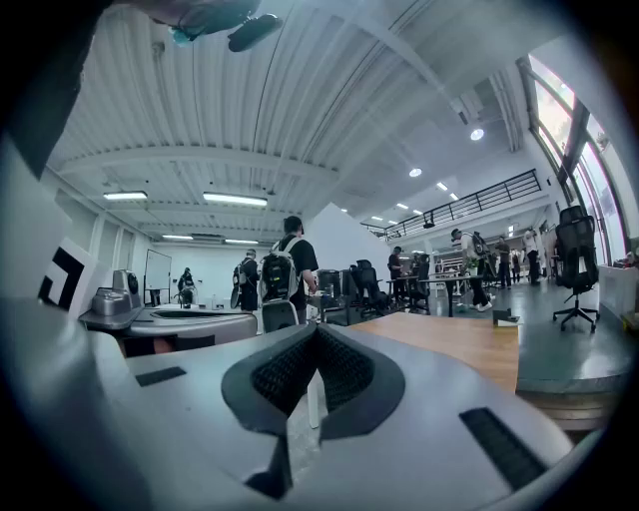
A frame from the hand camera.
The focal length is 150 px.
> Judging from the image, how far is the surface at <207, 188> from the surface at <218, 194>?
about 61.9cm
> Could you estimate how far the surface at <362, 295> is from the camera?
about 263.8cm
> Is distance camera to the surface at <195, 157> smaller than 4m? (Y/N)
Y
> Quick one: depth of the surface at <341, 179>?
about 231.2cm
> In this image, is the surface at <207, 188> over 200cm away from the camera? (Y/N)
Y
